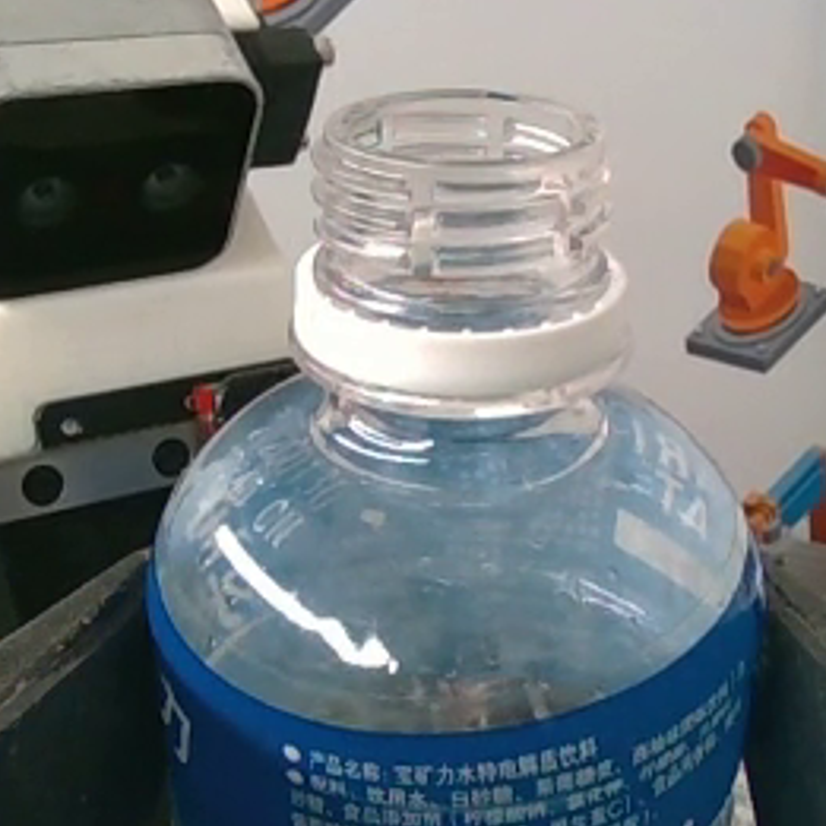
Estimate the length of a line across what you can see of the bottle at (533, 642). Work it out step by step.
Real size ≈ 5.7 cm
Edges: (156, 642), (757, 642)
Apparent size = 757 − 156 = 601 px
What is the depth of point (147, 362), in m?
0.20
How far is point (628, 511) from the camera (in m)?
0.12
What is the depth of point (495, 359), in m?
0.11
